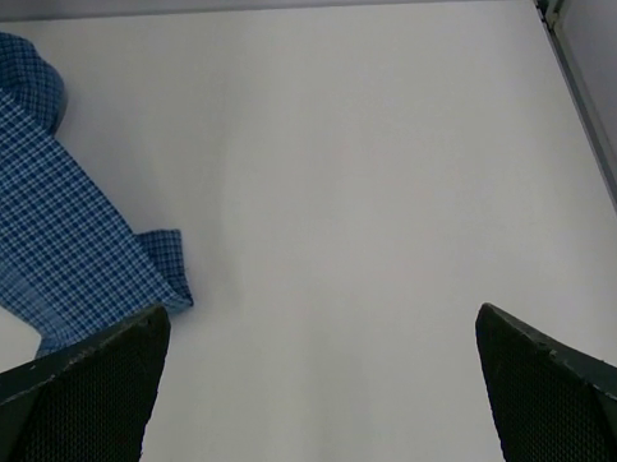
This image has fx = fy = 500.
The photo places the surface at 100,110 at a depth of 58.4 cm.
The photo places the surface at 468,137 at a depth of 52.6 cm.
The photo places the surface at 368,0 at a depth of 67.8 cm.
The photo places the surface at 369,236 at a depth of 46.8 cm.
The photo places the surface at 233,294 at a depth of 44.5 cm.
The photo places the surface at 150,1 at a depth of 69.3 cm.
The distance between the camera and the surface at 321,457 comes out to 36.7 cm.
